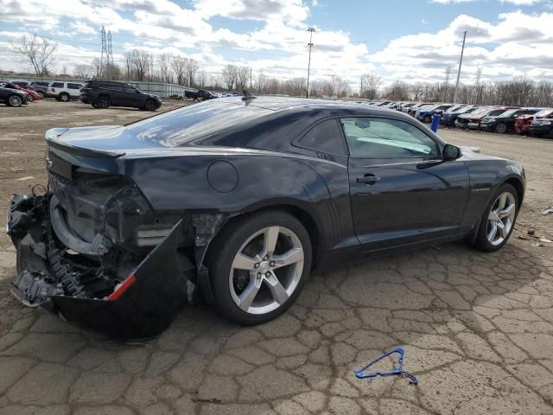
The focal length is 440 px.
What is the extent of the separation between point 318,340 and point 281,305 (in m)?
0.34

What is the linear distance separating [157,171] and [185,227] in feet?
1.15

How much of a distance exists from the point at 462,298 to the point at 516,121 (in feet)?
80.6

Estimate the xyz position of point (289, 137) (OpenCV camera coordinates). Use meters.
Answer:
(0.09, -0.49, 3.04)

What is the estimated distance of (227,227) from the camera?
2.64 metres

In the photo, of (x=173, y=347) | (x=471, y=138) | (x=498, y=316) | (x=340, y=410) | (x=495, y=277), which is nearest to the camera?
(x=340, y=410)

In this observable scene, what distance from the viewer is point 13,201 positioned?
10.9 ft

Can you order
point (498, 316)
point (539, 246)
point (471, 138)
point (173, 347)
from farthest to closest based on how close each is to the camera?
point (471, 138) > point (539, 246) > point (498, 316) > point (173, 347)

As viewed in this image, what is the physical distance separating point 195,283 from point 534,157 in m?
14.4

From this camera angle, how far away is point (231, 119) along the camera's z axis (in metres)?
3.17

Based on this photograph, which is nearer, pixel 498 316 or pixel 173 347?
pixel 173 347

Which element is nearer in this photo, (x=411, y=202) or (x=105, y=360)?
(x=105, y=360)

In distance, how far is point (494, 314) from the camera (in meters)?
3.28

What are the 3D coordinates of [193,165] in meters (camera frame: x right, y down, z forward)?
(-0.47, -0.24, 2.50)

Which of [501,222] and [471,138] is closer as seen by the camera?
[501,222]

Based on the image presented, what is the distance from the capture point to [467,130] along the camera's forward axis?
90.6 feet

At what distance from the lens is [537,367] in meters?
2.66

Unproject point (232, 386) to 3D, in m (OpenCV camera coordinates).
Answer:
(-0.24, 0.95, 2.33)

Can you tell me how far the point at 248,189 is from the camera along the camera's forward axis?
2613mm

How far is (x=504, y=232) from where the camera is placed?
459cm

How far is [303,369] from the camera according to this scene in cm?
251

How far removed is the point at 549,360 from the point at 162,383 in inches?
93.2

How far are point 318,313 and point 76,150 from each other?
1933mm
